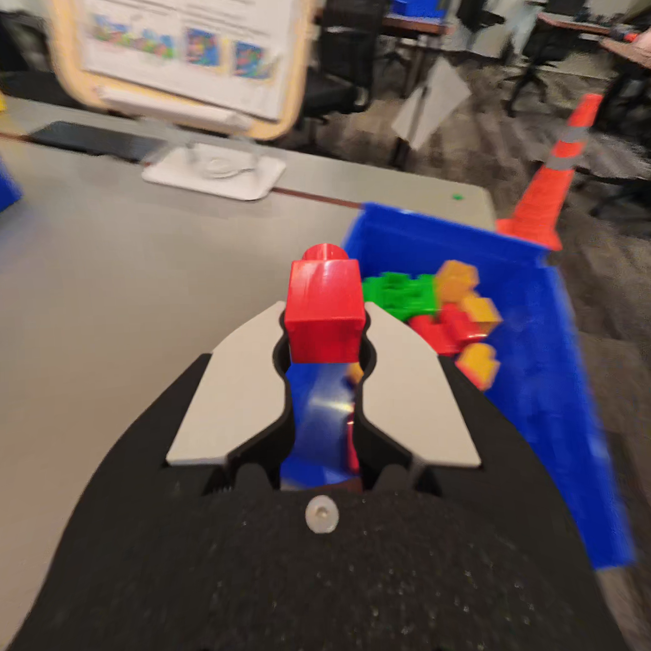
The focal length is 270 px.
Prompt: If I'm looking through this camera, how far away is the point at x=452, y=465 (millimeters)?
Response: Approximately 61 mm.

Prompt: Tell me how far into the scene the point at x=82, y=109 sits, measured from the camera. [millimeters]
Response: Approximately 1159 mm.

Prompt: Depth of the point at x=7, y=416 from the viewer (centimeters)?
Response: Approximately 25.0 cm.

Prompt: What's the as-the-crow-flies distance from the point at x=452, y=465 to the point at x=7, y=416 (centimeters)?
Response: Approximately 37.4 cm.

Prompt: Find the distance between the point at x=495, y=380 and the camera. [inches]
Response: Approximately 11.7 in.

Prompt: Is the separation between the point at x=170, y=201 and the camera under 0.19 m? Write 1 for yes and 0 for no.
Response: 0

